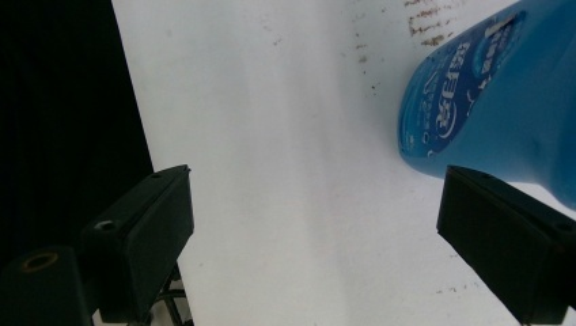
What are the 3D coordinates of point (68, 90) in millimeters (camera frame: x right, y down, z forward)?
(-262, -87, 351)

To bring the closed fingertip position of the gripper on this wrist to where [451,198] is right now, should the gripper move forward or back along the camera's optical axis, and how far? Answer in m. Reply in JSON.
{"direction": "back", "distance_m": 0.020}

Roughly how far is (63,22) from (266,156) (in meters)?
0.315

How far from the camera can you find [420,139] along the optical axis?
0.605 ft

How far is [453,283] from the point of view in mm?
236

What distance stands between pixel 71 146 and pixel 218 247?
239 millimetres

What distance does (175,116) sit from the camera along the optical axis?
0.790ft

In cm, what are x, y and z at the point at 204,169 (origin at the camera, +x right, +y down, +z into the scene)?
(-6.8, 0.5, 24.3)

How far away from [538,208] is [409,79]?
176mm

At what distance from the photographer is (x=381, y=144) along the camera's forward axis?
9.11 inches

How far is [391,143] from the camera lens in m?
0.231

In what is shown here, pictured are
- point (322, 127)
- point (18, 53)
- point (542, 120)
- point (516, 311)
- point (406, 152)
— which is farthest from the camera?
point (18, 53)

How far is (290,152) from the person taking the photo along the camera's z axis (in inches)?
9.32

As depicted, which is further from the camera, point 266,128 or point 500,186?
point 266,128

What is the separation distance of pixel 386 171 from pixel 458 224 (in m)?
0.146

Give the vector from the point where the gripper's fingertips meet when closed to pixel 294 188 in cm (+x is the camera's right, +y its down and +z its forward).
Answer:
(-0.4, 1.4, 12.7)

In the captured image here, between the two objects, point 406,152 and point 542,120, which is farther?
point 406,152

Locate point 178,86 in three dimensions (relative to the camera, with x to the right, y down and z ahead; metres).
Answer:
(-0.088, -0.062, 0.239)

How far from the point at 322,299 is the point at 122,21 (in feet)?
0.920

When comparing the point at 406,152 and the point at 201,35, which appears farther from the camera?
the point at 201,35

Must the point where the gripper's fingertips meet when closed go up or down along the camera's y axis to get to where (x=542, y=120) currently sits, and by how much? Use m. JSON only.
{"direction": "up", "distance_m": 0.020}

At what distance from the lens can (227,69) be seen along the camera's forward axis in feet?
0.770

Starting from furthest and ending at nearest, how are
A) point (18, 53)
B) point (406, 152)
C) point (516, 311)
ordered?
point (18, 53) > point (406, 152) > point (516, 311)

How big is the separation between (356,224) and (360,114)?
88mm

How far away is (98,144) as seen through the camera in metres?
0.359

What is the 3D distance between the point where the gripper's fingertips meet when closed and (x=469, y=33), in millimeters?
121

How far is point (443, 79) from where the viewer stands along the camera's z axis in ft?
0.529
